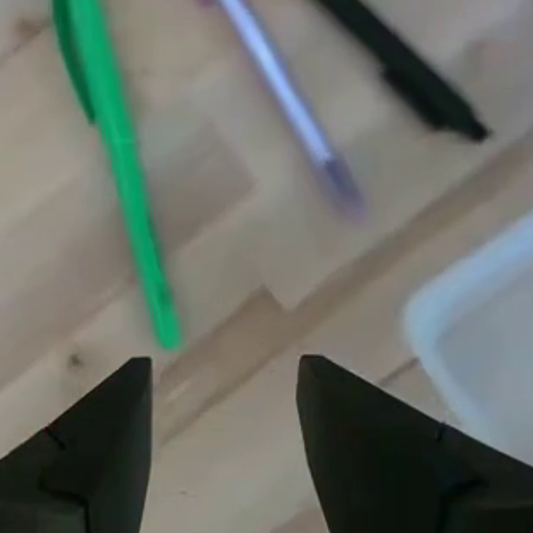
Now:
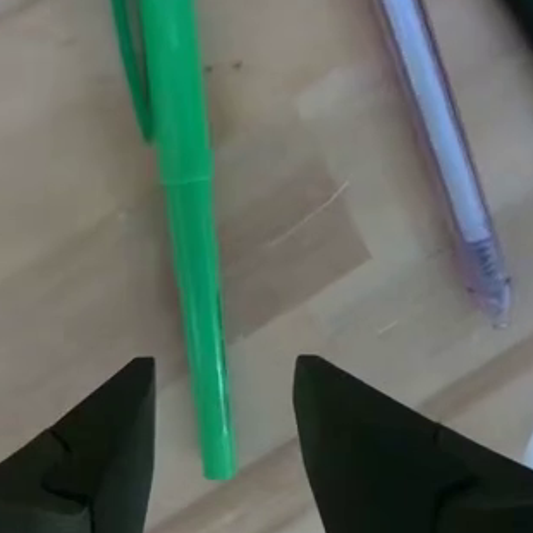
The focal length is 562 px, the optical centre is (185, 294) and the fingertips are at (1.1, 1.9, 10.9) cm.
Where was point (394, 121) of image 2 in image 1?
[257, 92]
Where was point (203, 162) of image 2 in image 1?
[129, 129]
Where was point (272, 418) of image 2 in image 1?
[208, 305]
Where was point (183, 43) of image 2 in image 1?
[102, 51]
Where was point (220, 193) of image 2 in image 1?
[144, 151]
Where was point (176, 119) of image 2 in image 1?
[105, 107]
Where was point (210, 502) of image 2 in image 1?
[167, 376]
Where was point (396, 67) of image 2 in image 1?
[247, 55]
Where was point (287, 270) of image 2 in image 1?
[199, 198]
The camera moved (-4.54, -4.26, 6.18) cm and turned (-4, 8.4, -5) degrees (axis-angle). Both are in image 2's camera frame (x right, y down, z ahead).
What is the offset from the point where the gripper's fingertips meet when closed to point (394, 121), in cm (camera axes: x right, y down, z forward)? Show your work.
Match in image 1: (257, 92)
Lens distortion: small
Without the rotation = (257, 92) rotated by (4, -8.4, 5) degrees = (194, 52)
Disparity in x = 194 − 394 = -200 px
Pixels from centre = 194 − 185 = 9 px
Depth = (focal length × move right − pixels from centre × move ahead) / disparity = (562 × (-4.54) − 9 × 6.18) / (-200) = (-2551.48 − 55.62) / (-200) = -2607.1 / (-200) = 13.0 cm
Right of the camera = (x − centre x) × depth / focal length = (394 − 185) × 13.0 / 562 = 4.8 cm
Down from the camera = (y − centre y) × depth / focal length = (121 − 294) × 13.0 / 562 = -4.0 cm
From the fingertips = (right, down, depth) − fingertips = (4.8, -4.0, 13.0) − (1.1, 1.9, 10.9) = (3.7, -5.9, 2.1) cm
Is that point where the fingertips would close? no
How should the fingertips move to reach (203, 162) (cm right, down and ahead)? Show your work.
Match in image 1: (129, 129)
Lens distortion: small
Without the rotation = (129, 129) rotated by (4, -8.4, 5) degrees = (59, 73)
Disparity in x = 59 − 203 = -144 px
Pixels from centre = 59 − 185 = -126 px
Depth = (focal length × move right − pixels from centre × move ahead) / disparity = (562 × (-4.54) − (-126) × 6.18) / (-144) = (-2551.48 − (-778.68)) / (-144) = -1772.8 / (-144) = 12.3 cm
Right of the camera = (x − centre x) × depth / focal length = (203 − 185) × 12.3 / 562 = 0.4 cm
Down from the camera = (y − centre y) × depth / focal length = (162 − 294) × 12.3 / 562 = -2.9 cm
From the fingertips = (right, down, depth) − fingertips = (0.4, -2.9, 12.3) − (1.1, 1.9, 10.9) = (-0.7, -4.8, 1.4) cm
Is that point where the fingertips would close? no
